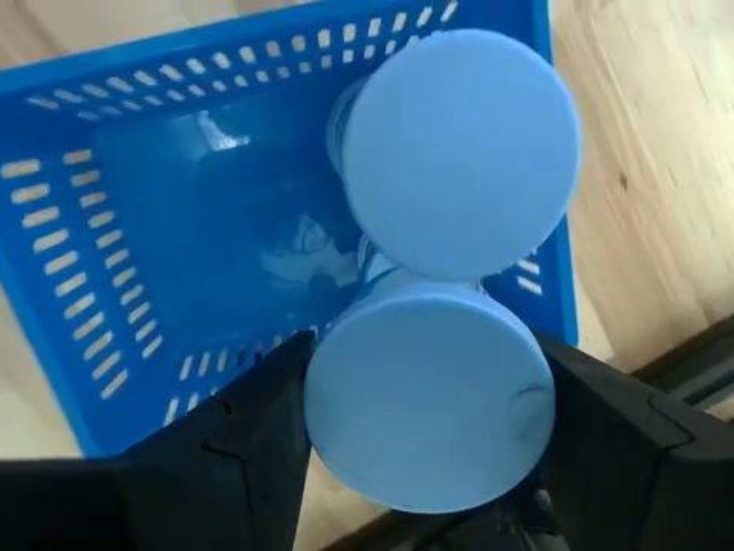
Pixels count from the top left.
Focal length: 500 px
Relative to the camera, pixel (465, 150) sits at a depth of 7.8 centimetres.
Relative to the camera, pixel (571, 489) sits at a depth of 8.1 centimetres.
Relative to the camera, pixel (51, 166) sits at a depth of 15.4 centimetres.
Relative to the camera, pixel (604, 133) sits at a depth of 19.4 centimetres.
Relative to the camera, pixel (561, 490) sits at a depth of 8.4 centimetres.
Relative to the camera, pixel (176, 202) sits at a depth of 18.4 centimetres.
